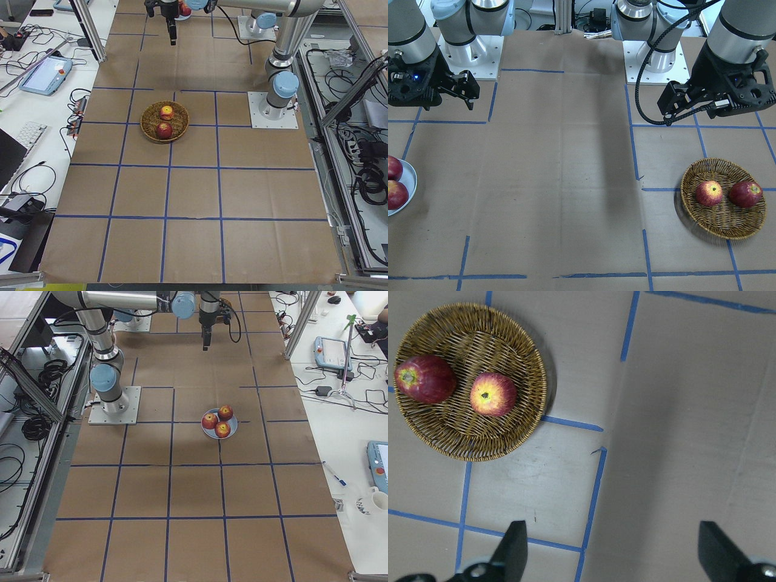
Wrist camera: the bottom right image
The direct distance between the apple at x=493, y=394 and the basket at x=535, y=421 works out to 77 mm.
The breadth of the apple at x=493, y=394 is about 67 mm.
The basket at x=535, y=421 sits 456 mm from the camera.
